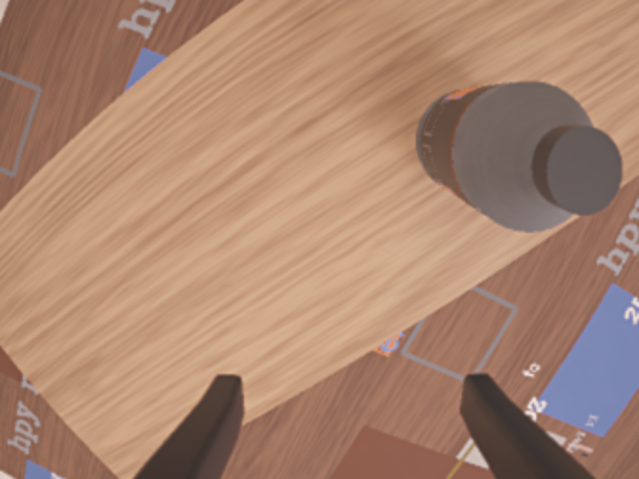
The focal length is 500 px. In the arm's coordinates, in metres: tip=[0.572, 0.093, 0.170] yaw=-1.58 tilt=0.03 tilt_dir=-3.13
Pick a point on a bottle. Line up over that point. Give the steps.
Bottle: at (519, 153)
Where the gripper would land: (340, 259)
Offset right in the image ≈ 0.059 m
Offset up in the image ≈ 0.078 m
Image right, in the arm's axes = (cos(yaw), sin(yaw)) = (cos(-1.58), sin(-1.58)) = (-0.009, -1.000)
Image up, in the arm's axes = (-sin(yaw), cos(yaw)) = (1.000, -0.009)
Move = offset right × image right + offset up × image up = 0.059 × (-0.009, -1.000) + 0.078 × (1.000, -0.009) = (0.077, -0.060) m
Goal = tip + move = (0.572, 0.093) + (0.077, -0.060) = (0.649, 0.033) m
Length of the move = √(0.077² + (-0.060)²) = 0.098 m
Lined up to begin with (within 0.02 m)? 0.098 ≥ 0.02, so no
